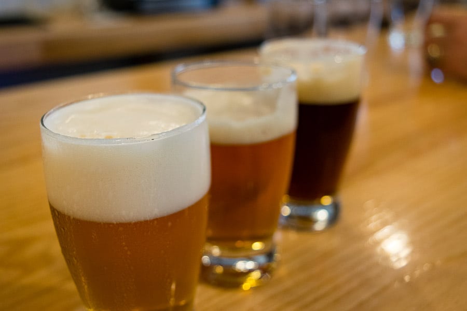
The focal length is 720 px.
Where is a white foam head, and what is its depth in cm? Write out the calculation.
Position in the image: (126, 158)
Edge pixels: (44, 163), (207, 149)
Apparent span = √((207 − 44)² + (163 − 149)²) = 164 px
Physical span ≈ 6.6 cm
Depth = focal length × physical span / apparent span = 720 × 6.6 / 164 = 29.0 cm
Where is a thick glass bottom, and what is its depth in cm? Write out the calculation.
Position in the image: (238, 263)
Edge pixels: (201, 267), (276, 259)
Apparent span = √((276 − 201)² + (267 − 259)²) = 75 px
Physical span ≈ 3.7 cm
Depth = focal length × physical span / apparent span = 720 × 3.7 / 75 = 35.5 cm
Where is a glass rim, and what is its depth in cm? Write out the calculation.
Position in the image: (125, 140)
Edge pixels: (40, 126), (205, 113)
Apparent span = √((205 − 40)² + (126 − 113)²) = 166 px
Physical span ≈ 6.6 cm
Depth = focal length × physical span / apparent span = 720 × 6.6 / 166 = 28.6 cm
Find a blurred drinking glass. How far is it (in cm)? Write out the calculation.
Position in the image: (244, 162)
Edge pixels: (244, 62), (244, 288)
Apparent span = 288 − 62 = 226 px
Physical span ≈ 10.9 cm
Depth = focal length × physical span / apparent span = 720 × 10.9 / 226 = 34.7 cm
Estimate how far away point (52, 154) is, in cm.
29.1
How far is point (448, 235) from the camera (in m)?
0.380
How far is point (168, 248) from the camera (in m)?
0.300
